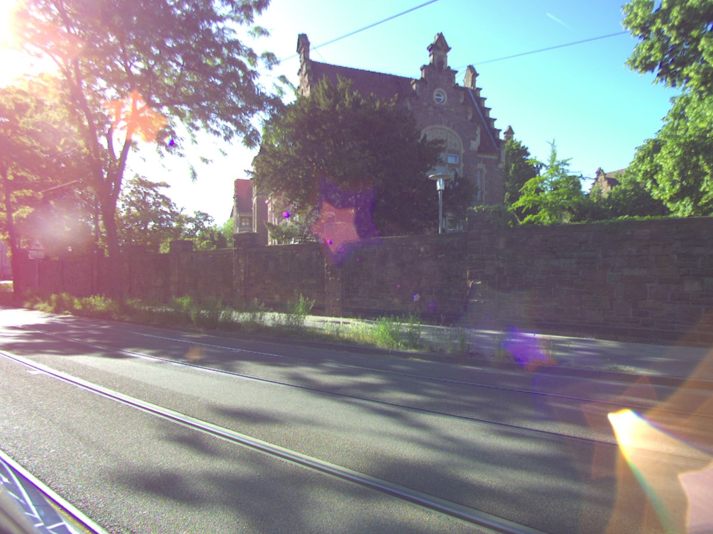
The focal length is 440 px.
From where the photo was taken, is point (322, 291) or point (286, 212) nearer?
point (322, 291)

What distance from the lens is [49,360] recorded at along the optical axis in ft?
26.7

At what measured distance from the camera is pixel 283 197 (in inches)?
907

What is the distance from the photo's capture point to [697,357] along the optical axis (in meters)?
6.75

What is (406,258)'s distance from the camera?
11834 mm

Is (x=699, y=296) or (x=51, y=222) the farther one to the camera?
(x=51, y=222)

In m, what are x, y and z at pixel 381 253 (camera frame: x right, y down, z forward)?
(0.69, -0.37, 12.38)

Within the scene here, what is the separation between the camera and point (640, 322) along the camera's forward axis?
329 inches

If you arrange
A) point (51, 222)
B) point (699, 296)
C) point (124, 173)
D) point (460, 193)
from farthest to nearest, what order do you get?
point (51, 222) > point (460, 193) > point (124, 173) > point (699, 296)

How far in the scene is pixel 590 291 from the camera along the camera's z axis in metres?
8.90

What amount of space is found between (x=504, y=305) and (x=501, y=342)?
1753 mm

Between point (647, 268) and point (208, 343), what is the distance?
30.4 feet

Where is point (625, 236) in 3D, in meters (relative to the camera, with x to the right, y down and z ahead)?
(5.25, -0.58, 8.50)

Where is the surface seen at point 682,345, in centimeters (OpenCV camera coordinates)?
(582, 137, 773)

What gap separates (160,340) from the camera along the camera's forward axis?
35.6 ft

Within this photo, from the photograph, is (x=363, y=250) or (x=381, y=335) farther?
(x=363, y=250)

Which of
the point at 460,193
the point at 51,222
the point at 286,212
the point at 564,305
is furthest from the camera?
the point at 51,222

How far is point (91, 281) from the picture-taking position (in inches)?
1013

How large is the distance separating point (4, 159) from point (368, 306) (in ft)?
65.6

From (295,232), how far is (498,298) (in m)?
15.0

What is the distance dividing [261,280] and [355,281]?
431 centimetres

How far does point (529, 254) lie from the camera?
9.72 meters

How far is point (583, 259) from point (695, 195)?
8.26m
